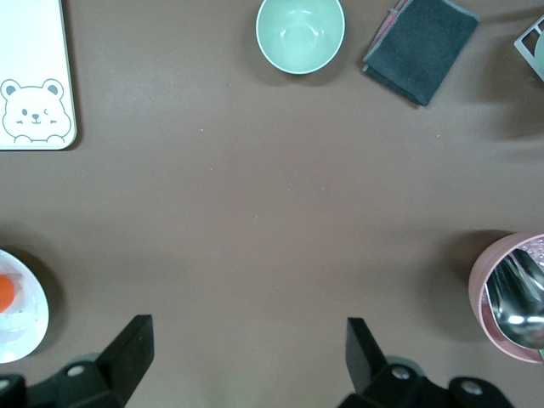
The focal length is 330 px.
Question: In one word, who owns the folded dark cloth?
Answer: Unknown

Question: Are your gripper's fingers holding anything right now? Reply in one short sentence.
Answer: No, there is nothing between my gripper's fingers.

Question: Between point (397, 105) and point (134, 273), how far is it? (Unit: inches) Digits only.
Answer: 20.4

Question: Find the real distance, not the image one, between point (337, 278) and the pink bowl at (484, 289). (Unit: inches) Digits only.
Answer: 8.7

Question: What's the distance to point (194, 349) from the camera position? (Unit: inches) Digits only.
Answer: 23.6

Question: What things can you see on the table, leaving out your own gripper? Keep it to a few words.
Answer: Green bowl, folded dark cloth, white board with bear drawing, white dish with orange item, pink container with metal utensil, part of a white item.

